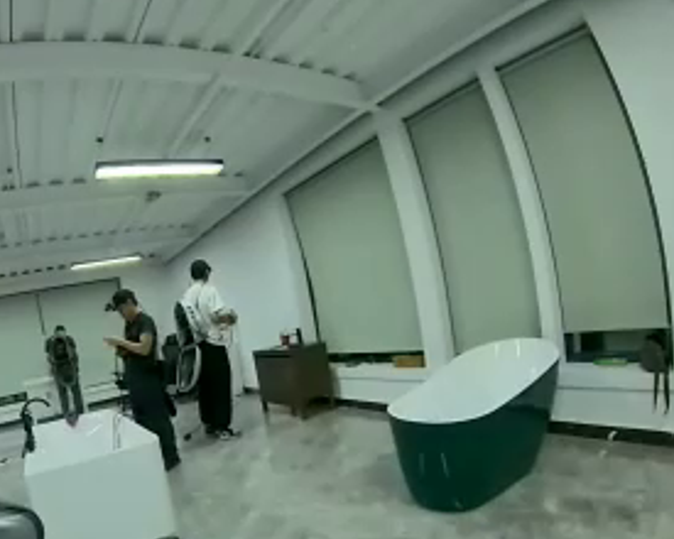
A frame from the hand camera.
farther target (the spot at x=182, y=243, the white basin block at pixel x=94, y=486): the spot at x=182, y=243
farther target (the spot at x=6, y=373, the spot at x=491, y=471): the spot at x=6, y=373
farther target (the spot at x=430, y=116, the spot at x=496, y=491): the spot at x=430, y=116
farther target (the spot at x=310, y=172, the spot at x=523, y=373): the spot at x=310, y=172
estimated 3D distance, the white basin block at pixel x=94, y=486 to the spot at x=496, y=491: 2.04 metres
